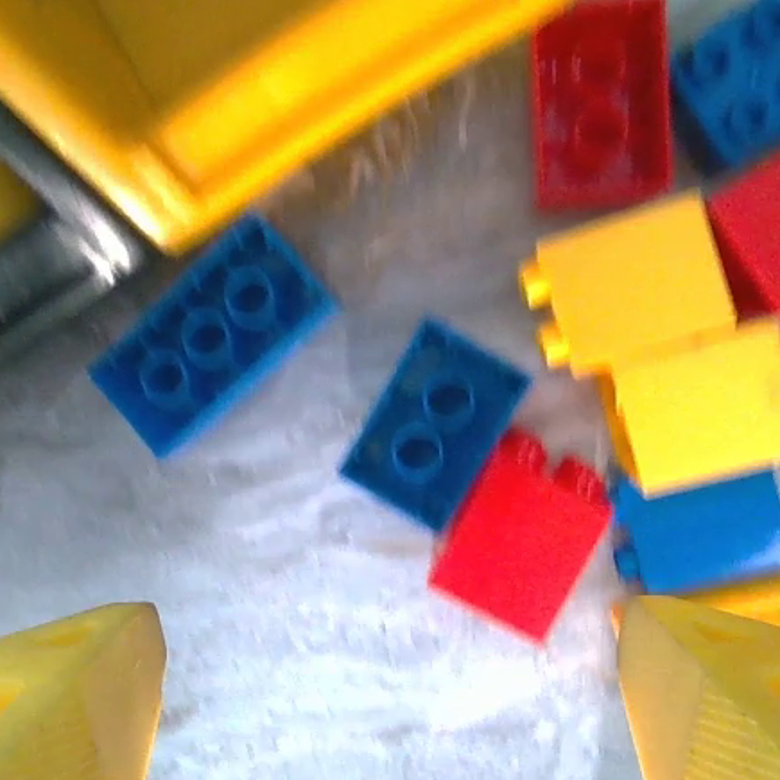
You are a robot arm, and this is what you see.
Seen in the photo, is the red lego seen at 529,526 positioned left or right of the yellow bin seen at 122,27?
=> right
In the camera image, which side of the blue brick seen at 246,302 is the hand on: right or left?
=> right
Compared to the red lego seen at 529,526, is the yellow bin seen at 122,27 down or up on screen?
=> up
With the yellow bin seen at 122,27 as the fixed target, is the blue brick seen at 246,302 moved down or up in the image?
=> up
